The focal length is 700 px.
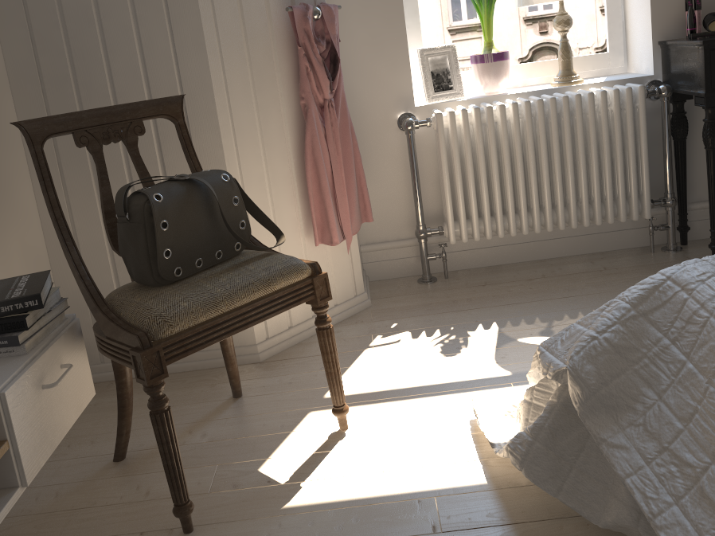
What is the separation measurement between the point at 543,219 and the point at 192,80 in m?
1.46

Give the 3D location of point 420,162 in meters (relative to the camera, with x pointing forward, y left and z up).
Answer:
(2.81, -0.26, 0.42)

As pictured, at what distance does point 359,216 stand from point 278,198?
1.21 feet

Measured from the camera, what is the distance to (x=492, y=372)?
2.06m

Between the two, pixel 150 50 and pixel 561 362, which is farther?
pixel 150 50

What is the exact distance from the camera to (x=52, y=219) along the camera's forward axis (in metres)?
1.68

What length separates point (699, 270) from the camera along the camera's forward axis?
4.07 ft

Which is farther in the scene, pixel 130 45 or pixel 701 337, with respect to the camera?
pixel 130 45

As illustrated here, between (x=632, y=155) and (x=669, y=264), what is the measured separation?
1.42 ft

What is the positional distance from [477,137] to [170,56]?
1.17 meters

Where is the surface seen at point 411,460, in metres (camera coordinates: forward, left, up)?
(1.71, -0.13, -0.45)

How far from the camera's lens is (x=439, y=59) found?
275 centimetres

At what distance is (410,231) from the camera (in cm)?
290

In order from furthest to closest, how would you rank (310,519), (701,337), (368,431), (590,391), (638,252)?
(638,252) → (368,431) → (310,519) → (590,391) → (701,337)

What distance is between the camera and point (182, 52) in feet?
6.71

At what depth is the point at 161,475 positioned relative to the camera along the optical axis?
5.87 feet

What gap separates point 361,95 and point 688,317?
1791 mm

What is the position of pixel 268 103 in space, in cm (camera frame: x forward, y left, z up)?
(223, 29, 53)

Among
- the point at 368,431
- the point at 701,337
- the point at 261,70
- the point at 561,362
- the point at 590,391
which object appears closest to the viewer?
the point at 701,337

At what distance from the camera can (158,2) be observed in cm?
200

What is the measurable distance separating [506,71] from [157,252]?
1755 mm

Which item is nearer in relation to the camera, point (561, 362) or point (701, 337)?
point (701, 337)

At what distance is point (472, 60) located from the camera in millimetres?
2765
